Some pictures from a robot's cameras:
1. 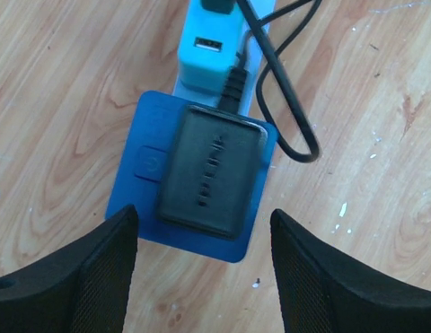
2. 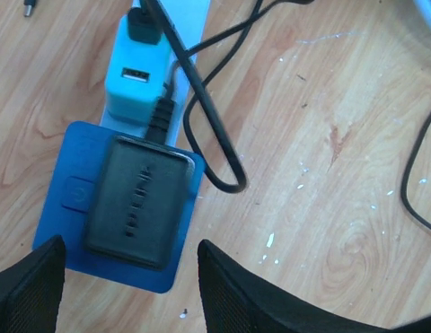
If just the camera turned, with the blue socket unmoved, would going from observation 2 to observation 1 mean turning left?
yes
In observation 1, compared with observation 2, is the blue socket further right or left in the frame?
right
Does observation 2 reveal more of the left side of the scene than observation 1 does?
no
